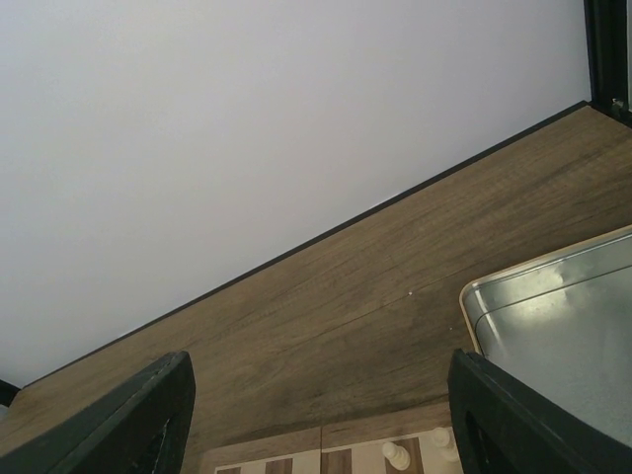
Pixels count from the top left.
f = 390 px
Looking down the gripper's axis, the fingertips are behind the tin located at <567, 331> by 19.2 centimetres.
The left/right gap between the gripper fingers and the tin located at <567, 331> measures 21.2 centimetres to the right.
